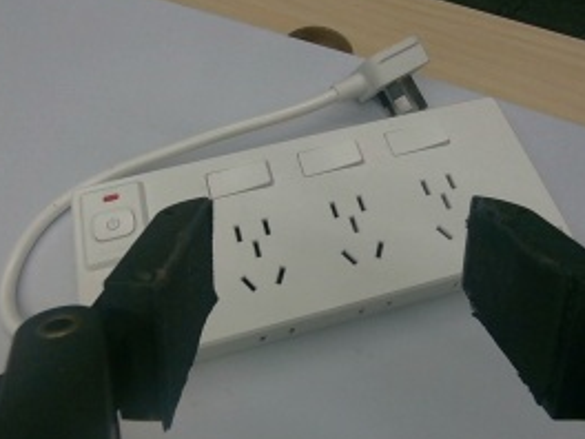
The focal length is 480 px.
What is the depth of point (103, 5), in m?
0.315
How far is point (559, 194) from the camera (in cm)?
25.1
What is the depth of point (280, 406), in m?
0.202
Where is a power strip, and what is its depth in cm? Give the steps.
Position in the image: (344, 200)
Opposite edges: (293, 140), (337, 321)
Span in pixels = √((337 − 293)² + (321 − 140)²) = 186 px
Physical span ≈ 8.7 cm
Distance = focal length × physical span ÷ span in pixels = 480 × 8.7 ÷ 186 = 22.5 cm
